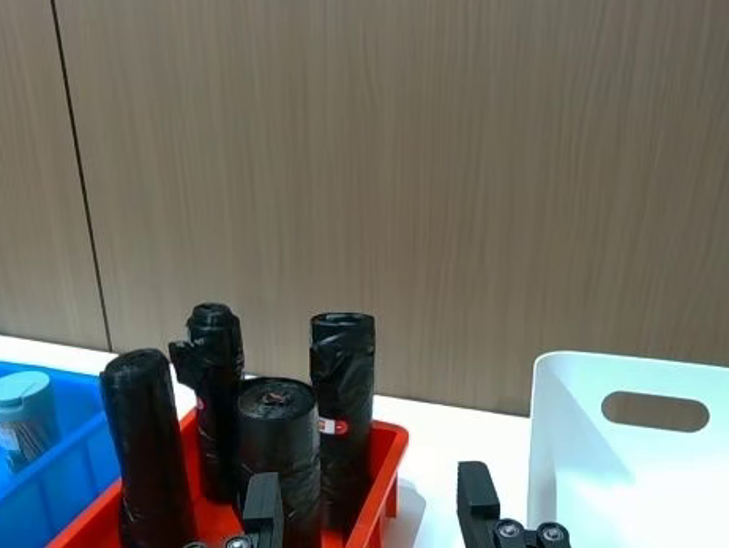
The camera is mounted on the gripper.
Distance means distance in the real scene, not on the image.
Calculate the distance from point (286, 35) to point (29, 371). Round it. About 37 centimetres
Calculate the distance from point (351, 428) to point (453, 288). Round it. About 21 centimetres
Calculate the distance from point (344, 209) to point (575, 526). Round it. About 34 centimetres
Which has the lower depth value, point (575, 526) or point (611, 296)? Point (575, 526)
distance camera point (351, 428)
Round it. About 43 centimetres
